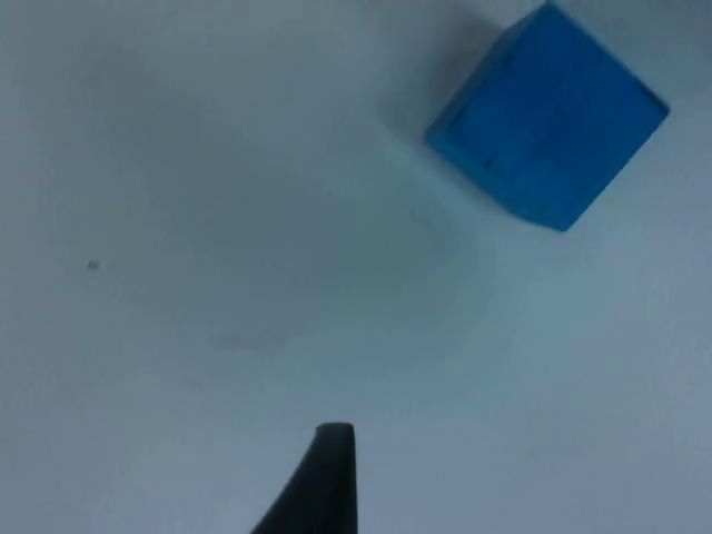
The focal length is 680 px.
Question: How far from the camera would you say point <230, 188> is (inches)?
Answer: Maybe 9.8 inches.

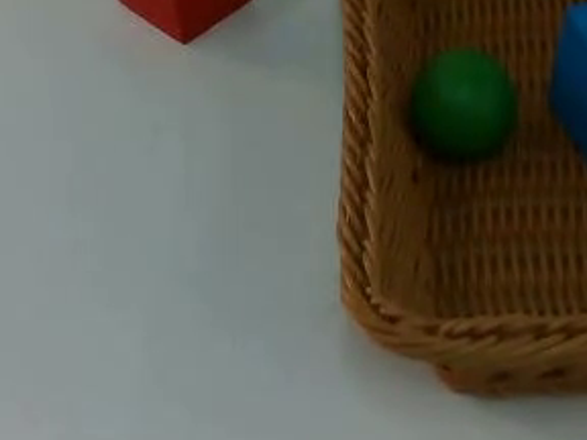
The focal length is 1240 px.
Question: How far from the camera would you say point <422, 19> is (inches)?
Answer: Maybe 22.7 inches.

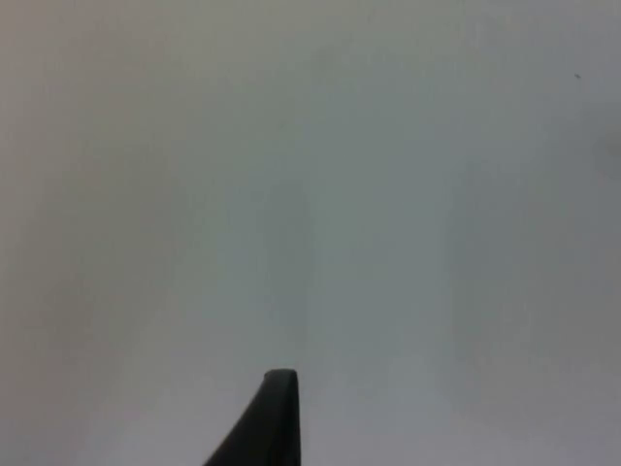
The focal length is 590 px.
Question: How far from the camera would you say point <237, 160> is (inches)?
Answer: Maybe 15.1 inches.

